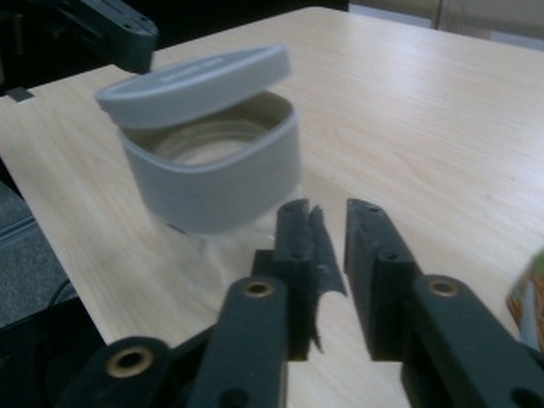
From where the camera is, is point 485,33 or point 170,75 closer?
point 170,75

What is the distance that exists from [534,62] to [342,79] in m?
0.25

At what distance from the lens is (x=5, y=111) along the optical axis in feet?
1.49

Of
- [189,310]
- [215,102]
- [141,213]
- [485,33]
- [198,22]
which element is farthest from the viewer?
[485,33]

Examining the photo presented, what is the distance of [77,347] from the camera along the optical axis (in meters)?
0.36

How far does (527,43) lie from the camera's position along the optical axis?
1.25m

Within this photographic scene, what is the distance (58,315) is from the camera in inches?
16.27

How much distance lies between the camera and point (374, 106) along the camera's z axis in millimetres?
388

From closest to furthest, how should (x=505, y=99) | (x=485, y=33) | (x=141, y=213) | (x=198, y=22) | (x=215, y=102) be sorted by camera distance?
(x=215, y=102), (x=141, y=213), (x=505, y=99), (x=198, y=22), (x=485, y=33)

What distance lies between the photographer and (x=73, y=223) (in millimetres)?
288

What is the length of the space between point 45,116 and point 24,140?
53mm

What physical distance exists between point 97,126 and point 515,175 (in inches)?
15.86

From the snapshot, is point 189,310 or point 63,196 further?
point 63,196

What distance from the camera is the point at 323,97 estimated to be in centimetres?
41.2

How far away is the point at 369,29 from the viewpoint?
591 mm

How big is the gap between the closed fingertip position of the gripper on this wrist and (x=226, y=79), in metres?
0.08

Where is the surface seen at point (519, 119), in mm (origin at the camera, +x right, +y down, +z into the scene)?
(241, -82, 345)

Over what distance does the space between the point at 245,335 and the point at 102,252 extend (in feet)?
0.76

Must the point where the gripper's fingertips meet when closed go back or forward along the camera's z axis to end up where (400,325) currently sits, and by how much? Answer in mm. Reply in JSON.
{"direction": "back", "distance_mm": 36}

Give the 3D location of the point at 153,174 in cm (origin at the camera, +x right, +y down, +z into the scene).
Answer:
(-4.7, -1.2, 15.1)

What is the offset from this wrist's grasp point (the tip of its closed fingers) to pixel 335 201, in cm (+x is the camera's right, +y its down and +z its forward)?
(3.3, -0.8, 16.5)

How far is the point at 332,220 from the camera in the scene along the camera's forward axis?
26.1 centimetres

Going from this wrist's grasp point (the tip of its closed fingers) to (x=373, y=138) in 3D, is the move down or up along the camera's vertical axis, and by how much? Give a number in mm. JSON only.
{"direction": "up", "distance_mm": 67}

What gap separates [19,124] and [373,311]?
472 millimetres

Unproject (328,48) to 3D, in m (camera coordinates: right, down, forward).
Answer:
(0.084, -0.228, 0.536)

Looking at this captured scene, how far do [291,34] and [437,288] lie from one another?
0.60m

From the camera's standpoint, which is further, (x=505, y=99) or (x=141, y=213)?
(x=505, y=99)
